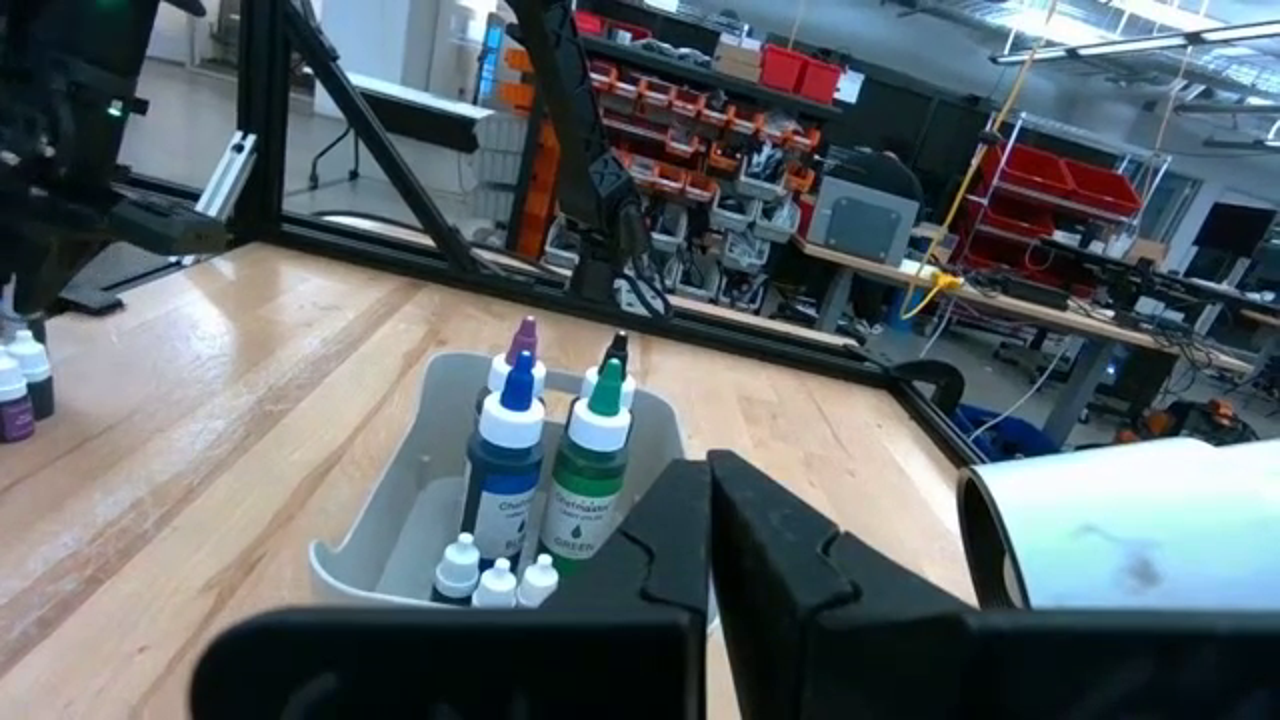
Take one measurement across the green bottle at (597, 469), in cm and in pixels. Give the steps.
Actual size ≈ 3.2 cm
Edge pixels: (554, 461), (623, 474)
Size in pixels = √((623 − 554)² + (474 − 461)²) = 70 px
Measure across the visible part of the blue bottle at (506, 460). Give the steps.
Actual size ≈ 3.2 cm
Edge pixels: (466, 457), (540, 463)
Size in pixels = √((540 − 466)² + (463 − 457)²) = 74 px
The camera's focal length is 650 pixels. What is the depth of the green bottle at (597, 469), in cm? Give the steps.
Depth = focal length × actual size / size in pixels = 650 × 3.2 / 70 = 29.7 cm
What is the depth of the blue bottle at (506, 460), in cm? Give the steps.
Depth = focal length × actual size / size in pixels = 650 × 3.2 / 74 = 28.1 cm
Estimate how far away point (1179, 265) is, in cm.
373.2
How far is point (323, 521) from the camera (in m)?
0.332
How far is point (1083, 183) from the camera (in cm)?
359.6
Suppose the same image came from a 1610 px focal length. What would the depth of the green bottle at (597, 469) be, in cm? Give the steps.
Depth = focal length × actual size / size in pixels = 1610 × 3.2 / 70 = 73.6 cm
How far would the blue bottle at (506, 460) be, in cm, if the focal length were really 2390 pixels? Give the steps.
Depth = focal length × actual size / size in pixels = 2390 × 3.2 / 74 = 103.4 cm
